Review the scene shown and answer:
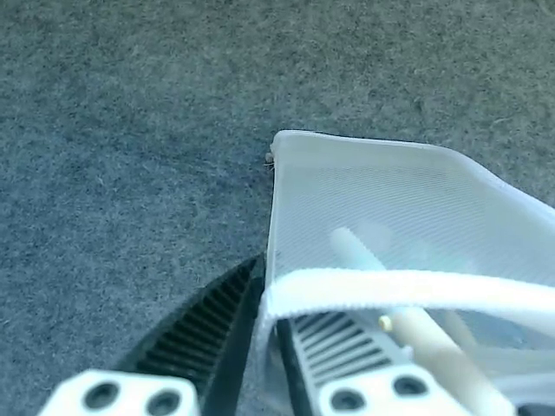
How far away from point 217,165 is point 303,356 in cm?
20.9

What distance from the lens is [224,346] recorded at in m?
0.092

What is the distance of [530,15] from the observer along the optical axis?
0.312m

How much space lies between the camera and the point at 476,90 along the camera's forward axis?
29.7cm

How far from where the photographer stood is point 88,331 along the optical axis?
0.849ft

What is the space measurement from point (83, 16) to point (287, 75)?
0.168 meters

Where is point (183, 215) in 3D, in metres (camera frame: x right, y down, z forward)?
(-0.066, 0.006, 0.275)

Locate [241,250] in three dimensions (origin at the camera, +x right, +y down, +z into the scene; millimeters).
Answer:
(-25, 31, 270)

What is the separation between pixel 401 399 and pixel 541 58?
1.085 ft

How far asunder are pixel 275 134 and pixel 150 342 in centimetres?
21.5

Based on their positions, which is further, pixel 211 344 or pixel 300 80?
pixel 300 80

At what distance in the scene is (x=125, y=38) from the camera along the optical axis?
0.304 m

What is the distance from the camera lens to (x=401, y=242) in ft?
0.783

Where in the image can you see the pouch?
(390,200)

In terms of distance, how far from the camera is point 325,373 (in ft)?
0.278

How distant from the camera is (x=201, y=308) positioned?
0.106 m
